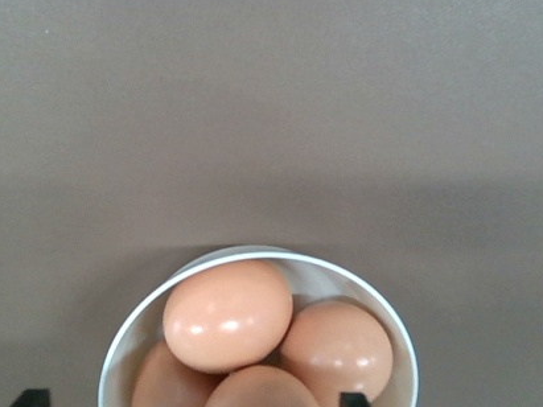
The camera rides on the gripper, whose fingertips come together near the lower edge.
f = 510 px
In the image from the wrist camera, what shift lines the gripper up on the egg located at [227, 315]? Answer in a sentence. Jog 0.9 cm to the right and 2.5 cm up.
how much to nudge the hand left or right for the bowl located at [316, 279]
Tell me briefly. 4.4 cm to the right, roughly.
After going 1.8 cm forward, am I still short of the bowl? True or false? True
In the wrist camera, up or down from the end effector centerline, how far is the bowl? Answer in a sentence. Go 3.1 cm up.
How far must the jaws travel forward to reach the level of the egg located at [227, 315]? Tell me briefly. Close to 1.6 cm.
